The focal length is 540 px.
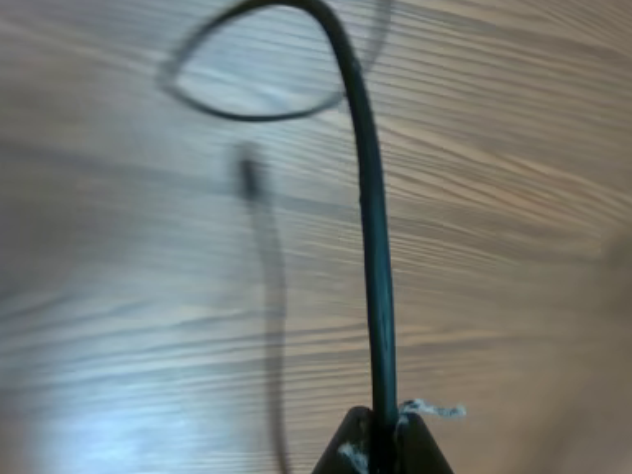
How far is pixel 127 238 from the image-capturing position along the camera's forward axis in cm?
37.6

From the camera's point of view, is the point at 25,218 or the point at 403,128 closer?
the point at 25,218

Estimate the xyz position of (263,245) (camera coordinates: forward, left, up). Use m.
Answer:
(0.405, 0.037, -0.006)

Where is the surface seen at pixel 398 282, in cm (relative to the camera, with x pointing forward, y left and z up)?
(44.6, -7.0, -3.9)

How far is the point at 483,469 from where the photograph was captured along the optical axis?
528 mm

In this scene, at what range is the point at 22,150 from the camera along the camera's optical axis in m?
0.346

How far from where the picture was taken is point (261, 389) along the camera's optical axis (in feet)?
1.414

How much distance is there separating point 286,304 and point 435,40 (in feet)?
0.774

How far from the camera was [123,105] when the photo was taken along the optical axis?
357 millimetres

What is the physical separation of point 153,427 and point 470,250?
0.291m

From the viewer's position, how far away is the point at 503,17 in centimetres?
42.1

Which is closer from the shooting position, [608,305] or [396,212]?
[396,212]

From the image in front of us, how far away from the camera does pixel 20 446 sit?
0.385 metres

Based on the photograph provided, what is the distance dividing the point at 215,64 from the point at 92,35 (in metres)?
0.072

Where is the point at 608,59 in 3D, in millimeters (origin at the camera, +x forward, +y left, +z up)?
(462, -270, 165)

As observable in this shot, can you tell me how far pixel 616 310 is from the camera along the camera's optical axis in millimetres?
539

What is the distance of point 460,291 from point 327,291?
127 millimetres

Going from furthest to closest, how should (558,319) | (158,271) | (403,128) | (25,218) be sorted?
1. (558,319)
2. (403,128)
3. (158,271)
4. (25,218)

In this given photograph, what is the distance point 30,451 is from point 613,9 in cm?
58.4

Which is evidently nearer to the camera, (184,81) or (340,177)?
(184,81)

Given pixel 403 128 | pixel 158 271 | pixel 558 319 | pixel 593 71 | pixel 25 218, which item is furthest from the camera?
pixel 558 319

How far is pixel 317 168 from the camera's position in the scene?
0.403 m
